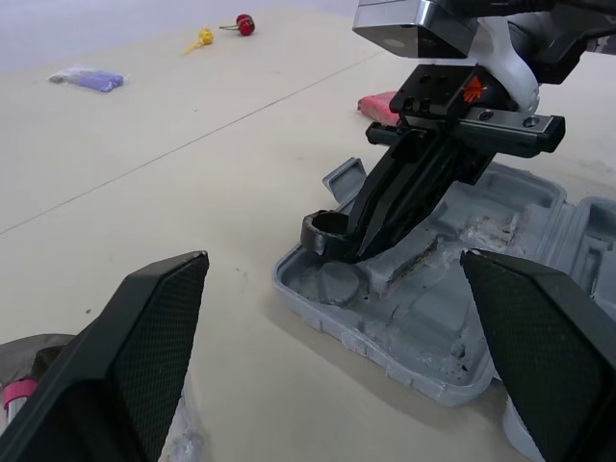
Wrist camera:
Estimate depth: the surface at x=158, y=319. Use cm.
6.9 cm
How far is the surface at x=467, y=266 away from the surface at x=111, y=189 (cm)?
30.5 cm
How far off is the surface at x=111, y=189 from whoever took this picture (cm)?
32.1 cm
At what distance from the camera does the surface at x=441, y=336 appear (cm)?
19.2 cm
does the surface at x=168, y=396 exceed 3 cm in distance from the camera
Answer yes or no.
Yes
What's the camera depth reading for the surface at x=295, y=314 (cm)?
21.6 cm
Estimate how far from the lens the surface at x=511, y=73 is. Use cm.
16.7 cm
